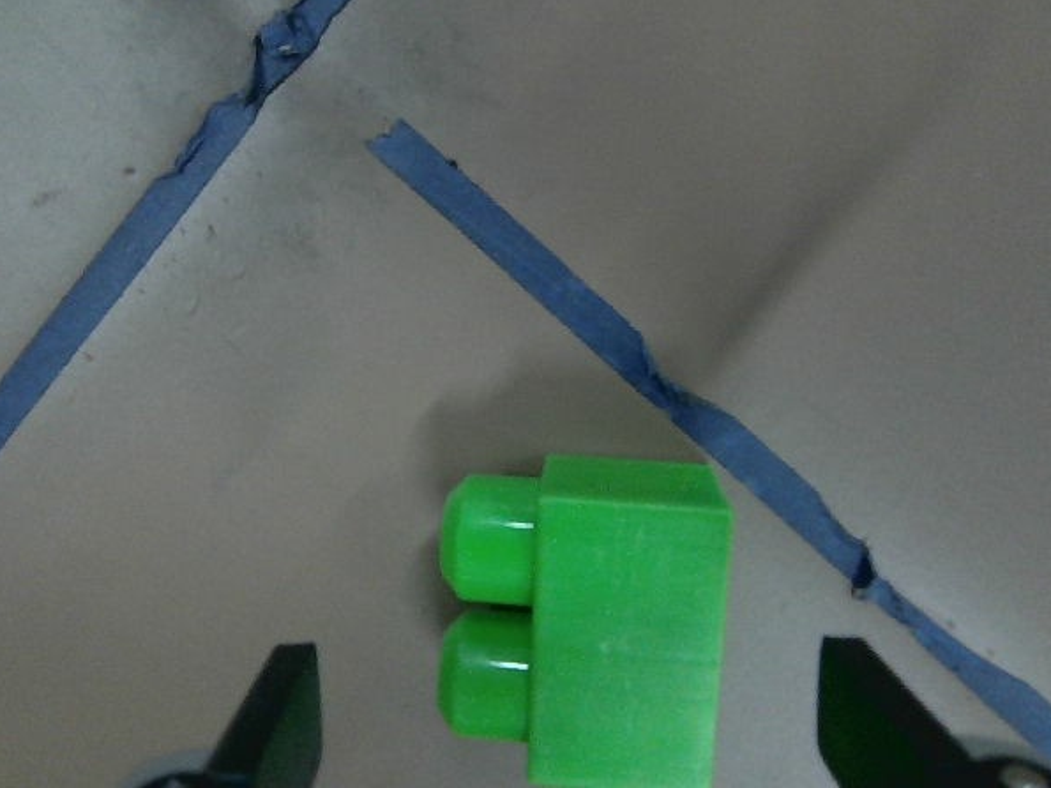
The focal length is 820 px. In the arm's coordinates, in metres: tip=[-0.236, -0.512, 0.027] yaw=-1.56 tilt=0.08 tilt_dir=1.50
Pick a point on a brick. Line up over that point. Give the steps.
Brick: pixel (606, 640)
Spot straight below the gripper: (564, 653)
Error right in the image ≈ 0.008 m
Error up in the image ≈ 0.003 m
Image right, in the arm's axes = (cos(yaw), sin(yaw)) = (cos(-1.56), sin(-1.56)) = (0.011, -1.000)
Image up, in the arm's axes = (-sin(yaw), cos(yaw)) = (1.000, 0.011)
Move = error right × image right + error up × image up = 0.008 × (0.011, -1.000) + 0.003 × (1.000, 0.011) = (0.003, -0.008) m
New position = tip + move = (-0.236, -0.512) + (0.003, -0.008) = (-0.233, -0.520) m
Distance to move = √(0.003² + (-0.008)²) = 0.009 m
Already lined up (within 0.02 m)? 0.009 < 0.02, so yes
